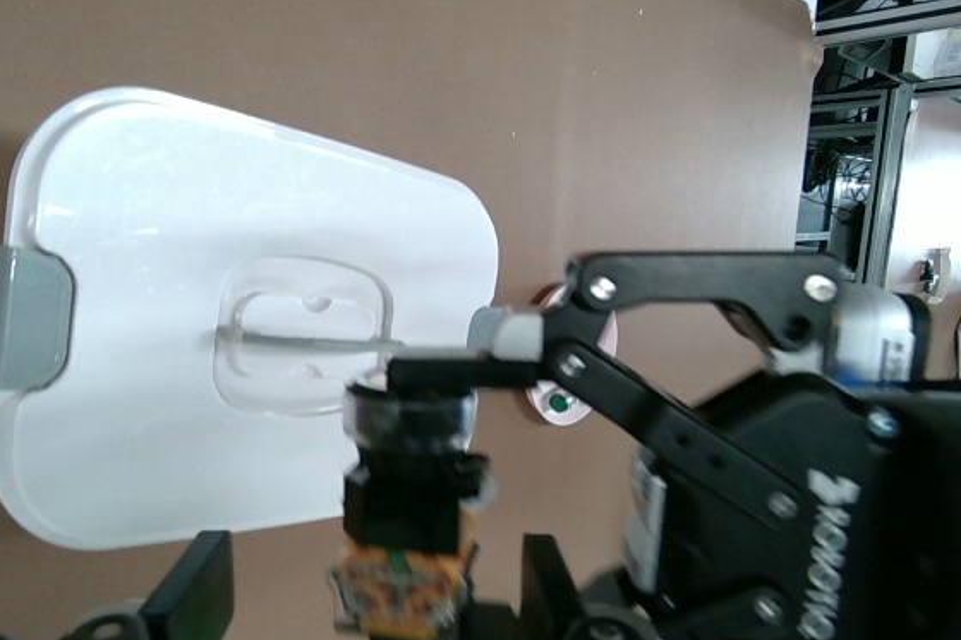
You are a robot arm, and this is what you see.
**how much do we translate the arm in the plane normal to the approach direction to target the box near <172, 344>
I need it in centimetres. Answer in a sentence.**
The horizontal and vertical correction to target the box near <172, 344> is 11.8 centimeters to the left and 3.9 centimeters up.

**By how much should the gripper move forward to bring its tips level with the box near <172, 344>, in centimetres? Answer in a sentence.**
Along the tool axis, the box near <172, 344> sits beyond the tool tip by 18.7 centimeters.

